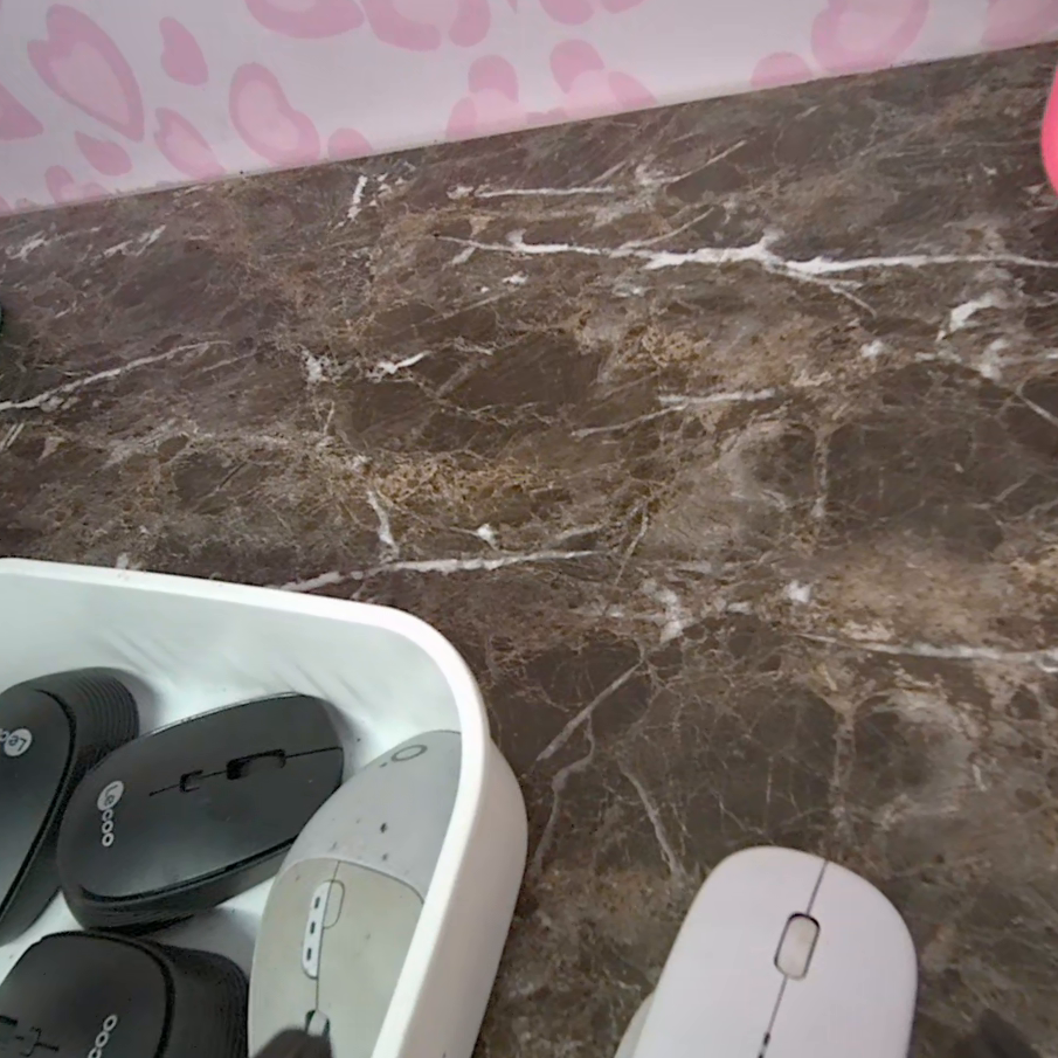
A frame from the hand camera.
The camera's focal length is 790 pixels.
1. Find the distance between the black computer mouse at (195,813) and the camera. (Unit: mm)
About 243mm.
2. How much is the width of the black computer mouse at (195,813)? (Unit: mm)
About 57mm.
